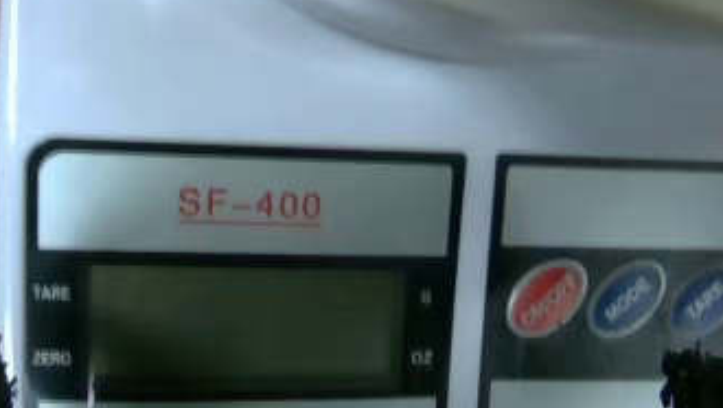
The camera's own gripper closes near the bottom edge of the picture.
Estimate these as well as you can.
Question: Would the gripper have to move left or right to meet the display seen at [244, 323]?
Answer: left

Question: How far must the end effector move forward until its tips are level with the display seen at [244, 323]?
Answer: 1.8 centimeters

